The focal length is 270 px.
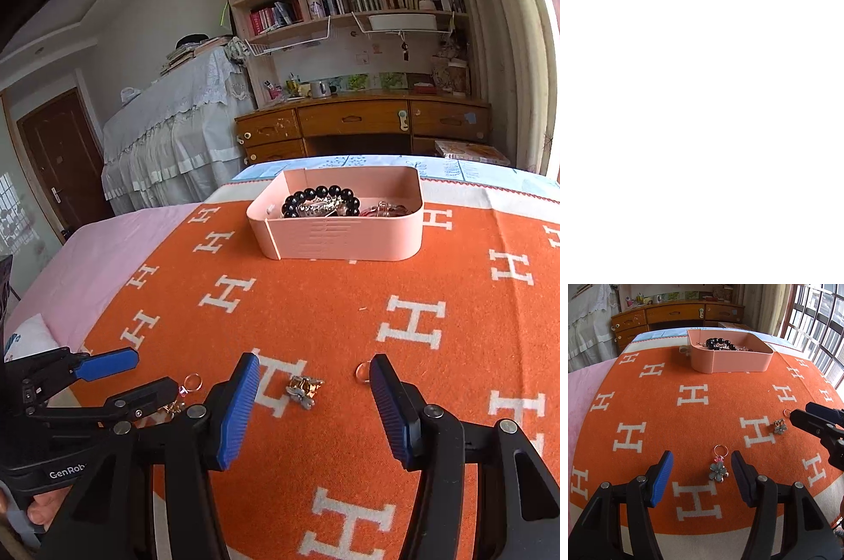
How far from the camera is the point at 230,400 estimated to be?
0.262 feet

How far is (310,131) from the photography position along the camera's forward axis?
1080 mm

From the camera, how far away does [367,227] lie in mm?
211

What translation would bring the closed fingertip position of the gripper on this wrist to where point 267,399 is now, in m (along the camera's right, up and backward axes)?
(-0.027, -0.036, -0.041)

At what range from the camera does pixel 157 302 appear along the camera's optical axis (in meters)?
0.289

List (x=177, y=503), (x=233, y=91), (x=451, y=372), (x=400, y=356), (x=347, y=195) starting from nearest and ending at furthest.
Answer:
(x=177, y=503), (x=451, y=372), (x=400, y=356), (x=347, y=195), (x=233, y=91)

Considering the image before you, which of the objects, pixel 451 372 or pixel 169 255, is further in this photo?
pixel 169 255

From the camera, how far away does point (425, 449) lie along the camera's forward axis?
0.174 feet

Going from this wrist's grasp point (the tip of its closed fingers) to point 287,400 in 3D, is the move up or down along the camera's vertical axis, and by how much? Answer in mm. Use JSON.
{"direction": "down", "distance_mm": 35}

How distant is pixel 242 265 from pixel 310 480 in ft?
0.727

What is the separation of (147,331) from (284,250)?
171 mm

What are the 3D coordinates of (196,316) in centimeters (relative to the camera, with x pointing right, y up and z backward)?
(-8.3, -3.5, -25.1)

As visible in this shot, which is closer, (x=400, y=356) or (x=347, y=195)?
(x=400, y=356)

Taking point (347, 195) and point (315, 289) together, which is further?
point (347, 195)

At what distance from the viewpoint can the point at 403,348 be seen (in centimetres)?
16.2

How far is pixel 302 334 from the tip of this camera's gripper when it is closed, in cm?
7.3

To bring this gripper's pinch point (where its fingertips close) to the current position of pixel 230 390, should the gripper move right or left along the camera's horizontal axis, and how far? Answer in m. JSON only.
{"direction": "left", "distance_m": 0.036}

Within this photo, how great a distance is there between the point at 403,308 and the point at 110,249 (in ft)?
3.419

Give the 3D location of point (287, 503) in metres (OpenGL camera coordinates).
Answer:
(0.000, -0.127, -0.111)

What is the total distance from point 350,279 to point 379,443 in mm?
140

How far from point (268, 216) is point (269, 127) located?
3.506ft

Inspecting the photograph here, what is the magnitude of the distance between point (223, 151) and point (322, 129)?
0.568 m

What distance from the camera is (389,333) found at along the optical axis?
0.573 ft

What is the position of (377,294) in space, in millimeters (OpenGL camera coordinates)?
(79, -11, -204)

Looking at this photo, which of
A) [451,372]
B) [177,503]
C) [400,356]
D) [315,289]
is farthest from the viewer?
[315,289]

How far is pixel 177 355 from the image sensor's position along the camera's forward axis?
221 millimetres

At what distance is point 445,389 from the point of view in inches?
5.14
